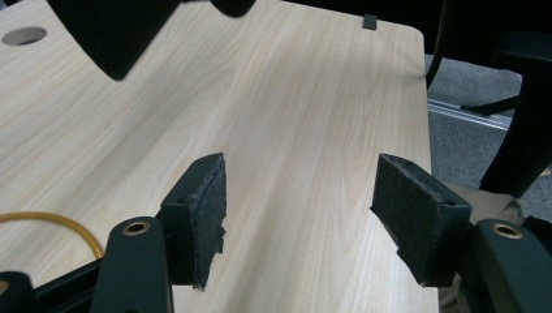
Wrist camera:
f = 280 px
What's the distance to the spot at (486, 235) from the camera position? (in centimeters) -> 6.3 cm
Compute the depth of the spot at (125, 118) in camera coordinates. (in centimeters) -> 28.5 cm
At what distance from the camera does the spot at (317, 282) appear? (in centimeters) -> 20.1 cm
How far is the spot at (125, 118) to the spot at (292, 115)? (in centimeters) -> 17.1 cm
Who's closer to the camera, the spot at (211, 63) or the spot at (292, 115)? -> the spot at (292, 115)
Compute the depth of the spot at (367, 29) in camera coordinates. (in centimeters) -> 43.7 cm
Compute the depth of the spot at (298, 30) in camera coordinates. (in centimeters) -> 41.9 cm
